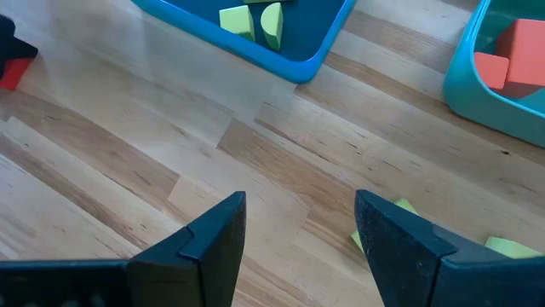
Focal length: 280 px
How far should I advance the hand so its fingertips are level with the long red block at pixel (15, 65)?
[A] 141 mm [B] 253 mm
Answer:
B
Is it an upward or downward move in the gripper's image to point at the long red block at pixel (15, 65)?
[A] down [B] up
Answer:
B
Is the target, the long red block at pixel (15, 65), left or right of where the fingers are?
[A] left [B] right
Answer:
A
